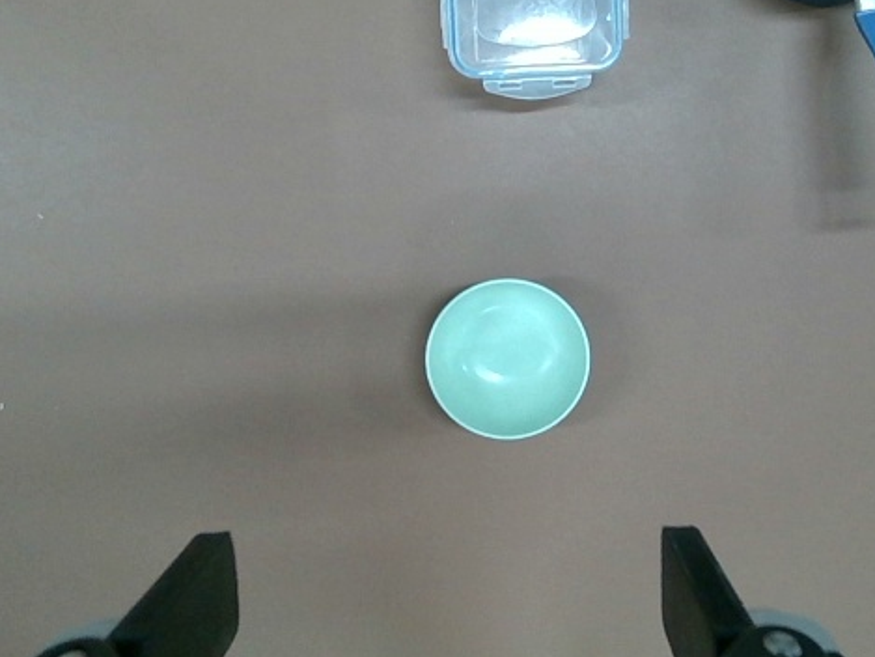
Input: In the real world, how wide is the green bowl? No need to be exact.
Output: Just about 14 centimeters.
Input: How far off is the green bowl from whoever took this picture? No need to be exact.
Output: 62 centimeters from the camera.
